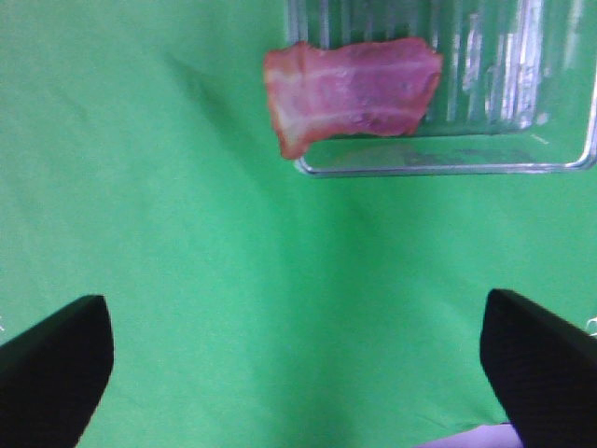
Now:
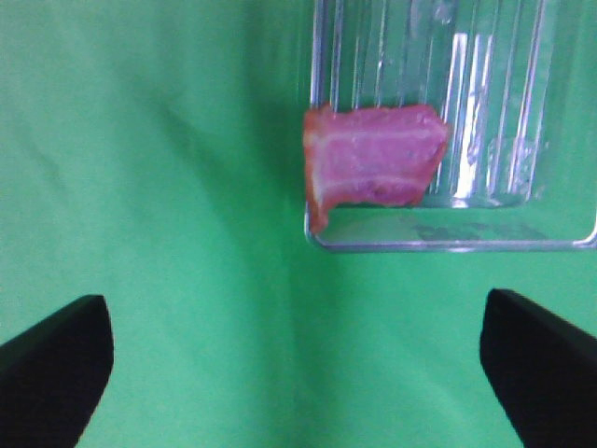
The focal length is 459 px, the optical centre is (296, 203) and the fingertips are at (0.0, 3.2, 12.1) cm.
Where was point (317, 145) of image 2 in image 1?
[282, 82]
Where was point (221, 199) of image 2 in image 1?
[228, 134]
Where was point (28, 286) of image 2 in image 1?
[72, 209]
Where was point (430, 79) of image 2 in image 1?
[419, 11]
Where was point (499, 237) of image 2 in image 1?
[486, 161]
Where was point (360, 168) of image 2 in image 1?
[354, 101]
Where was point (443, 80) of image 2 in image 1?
[432, 11]
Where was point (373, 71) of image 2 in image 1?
[361, 7]
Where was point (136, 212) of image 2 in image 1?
[155, 147]
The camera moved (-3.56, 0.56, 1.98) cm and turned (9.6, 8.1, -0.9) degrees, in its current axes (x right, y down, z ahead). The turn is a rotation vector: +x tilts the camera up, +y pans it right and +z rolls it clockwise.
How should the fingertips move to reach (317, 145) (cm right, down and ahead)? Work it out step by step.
In image 1: (282, 82)
Lens distortion: small
Without the rotation = (282, 82) rotated by (-9.6, -8.1, 0.9) degrees = (219, 160)
Shift in x = 219 - 317 = -98 px
Pixels from centre = 219 - 296 = -77 px
Depth = (focal length * move right - pixels from centre * move ahead) / shift = (459 * (-3.56) - (-77) * 1.98) / (-98) = (-1634.04 - (-152.46)) / (-98) = -1481.58 / (-98) = 15.1 cm
Right of the camera = (x - centre x) * depth / focal length = (317 - 296) * 15.1 / 459 = 0.7 cm
Down from the camera = (y - centre y) * depth / focal length = (145 - 203) * 15.1 / 459 = -1.9 cm
From the fingertips = (right, down, depth) - fingertips = (0.7, -1.9, 15.1) - (0.0, 3.2, 12.1) = (0.7, -5.1, 3.0) cm
Is that point where the fingertips would close? no
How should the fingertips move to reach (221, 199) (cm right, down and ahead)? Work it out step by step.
In image 1: (228, 134)
Lens distortion: small
Without the rotation = (228, 134) rotated by (-9.6, -8.1, 0.9) degrees = (161, 209)
Shift in x = 161 - 221 = -60 px
Pixels from centre = 161 - 296 = -135 px
Depth = (focal length * move right - pixels from centre * move ahead) / shift = (459 * (-3.56) - (-135) * 1.98) / (-60) = (-1634.04 - (-267.3)) / (-60) = -1366.74 / (-60) = 22.8 cm
Right of the camera = (x - centre x) * depth / focal length = (221 - 296) * 22.8 / 459 = -3.7 cm
Down from the camera = (y - centre y) * depth / focal length = (199 - 203) * 22.8 / 459 = -0.2 cm
From the fingertips = (right, down, depth) - fingertips = (-3.7, -0.2, 22.8) - (0.0, 3.2, 12.1) = (-3.7, -3.4, 10.7) cm
Is that point where the fingertips would close? no
